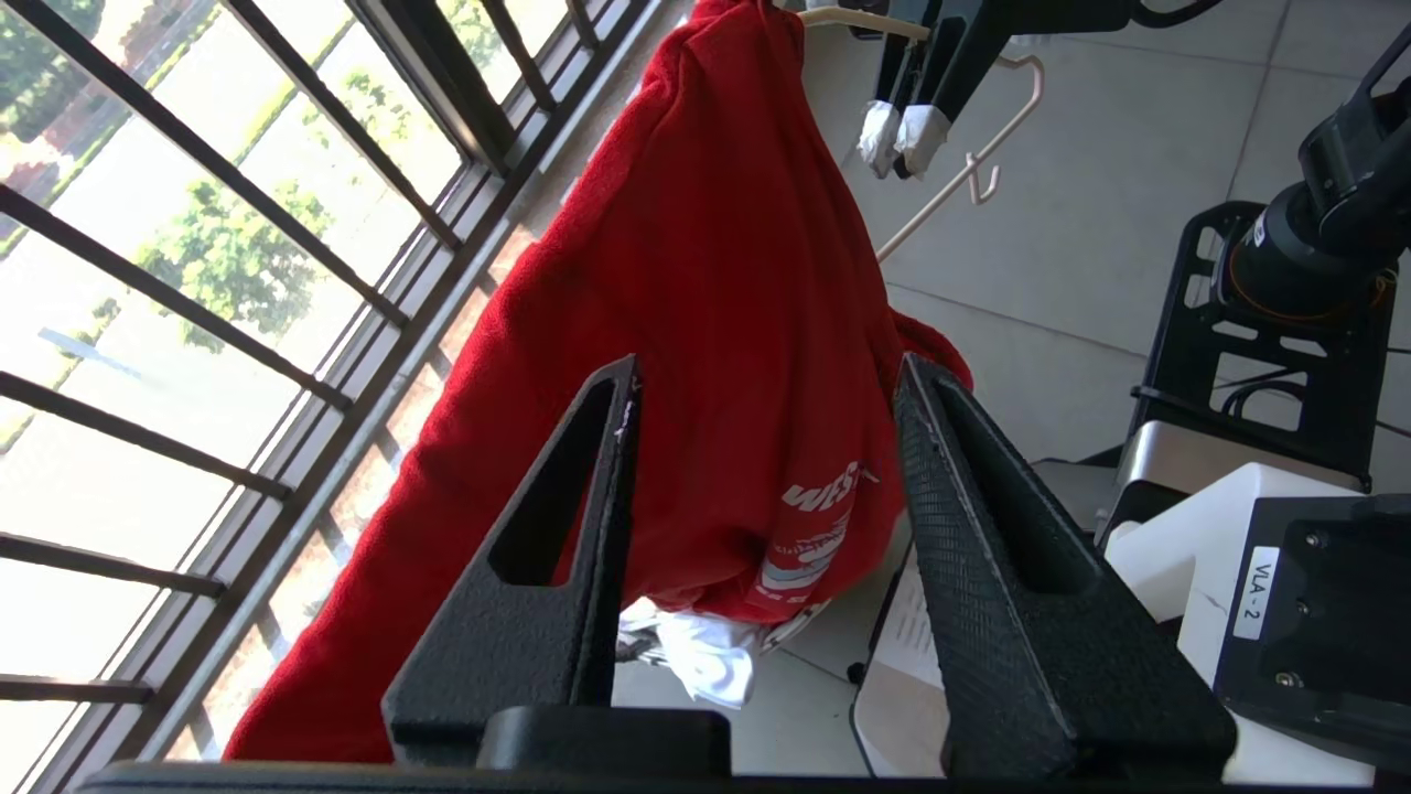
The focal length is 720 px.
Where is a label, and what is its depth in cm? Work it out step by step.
Position in the image: (1255, 592)
Edge pixels: (1245, 637), (1268, 545)
Size in pixels = √((1268 − 1245)² + (637 − 545)²) = 95 px
Physical size ≈ 4.0 cm
Depth = focal length × physical size ÷ size in pixels = 720 × 4.0 ÷ 95 = 30.3 cm
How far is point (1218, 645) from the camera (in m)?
0.294
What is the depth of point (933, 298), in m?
1.159
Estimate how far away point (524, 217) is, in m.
1.042
